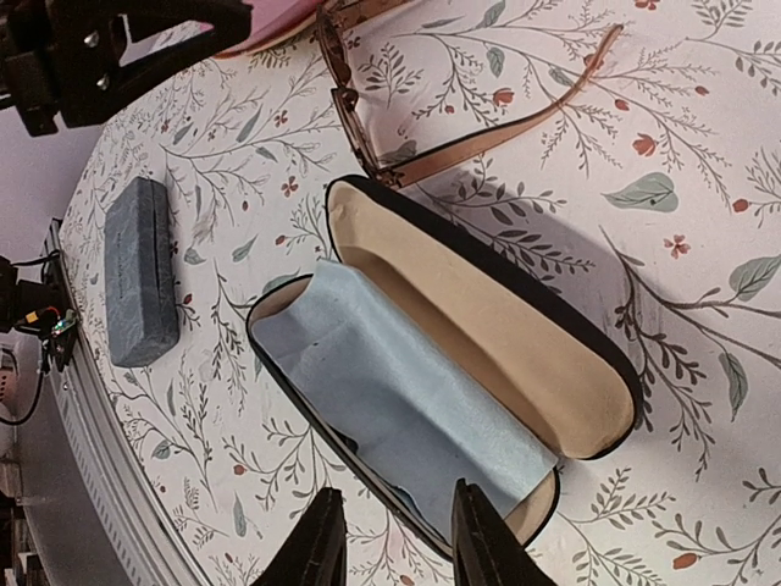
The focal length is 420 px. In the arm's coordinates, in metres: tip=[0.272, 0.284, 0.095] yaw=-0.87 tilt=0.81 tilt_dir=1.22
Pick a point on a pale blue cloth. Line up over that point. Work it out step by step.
Pale blue cloth: at (427, 427)
Where the gripper would land: (479, 458)
Offset right in the picture ≈ -0.022 m
Offset up in the picture ≈ 0.013 m
Picture right, in the arm's axes = (cos(yaw), sin(yaw)) = (cos(-0.87), sin(-0.87)) = (0.645, -0.764)
Picture up, in the arm's axes = (-sin(yaw), cos(yaw)) = (0.764, 0.645)
Move = offset right · picture right + offset up · picture up = -0.022 · (0.645, -0.764) + 0.013 · (0.764, 0.645) = (-0.004, 0.025) m
Goal = tip + move = (0.272, 0.284) + (-0.004, 0.025) = (0.268, 0.309) m
Length of the move = √((-0.004)² + 0.025²) = 0.025 m
Lined up before the move (within 0.02 m)? 0.025 ≥ 0.02, so no
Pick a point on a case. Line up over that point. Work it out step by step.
Case: at (557, 372)
Where the gripper would land: (479, 458)
Offset right in the picture ≈ 0.033 m
Offset up in the picture ≈ 0.032 m
Picture right, in the arm's axes = (cos(yaw), sin(yaw)) = (cos(-0.87), sin(-0.87)) = (0.645, -0.764)
Picture up, in the arm's axes = (-sin(yaw), cos(yaw)) = (0.764, 0.645)
Move = offset right · picture right + offset up · picture up = 0.033 · (0.645, -0.764) + 0.032 · (0.764, 0.645) = (0.046, -0.005) m
Goal = tip + move = (0.272, 0.284) + (0.046, -0.005) = (0.318, 0.279) m
Length of the move = √(0.046² + (-0.005)²) = 0.046 m
Lined up before the move (within 0.02 m)? 0.046 ≥ 0.02, so no
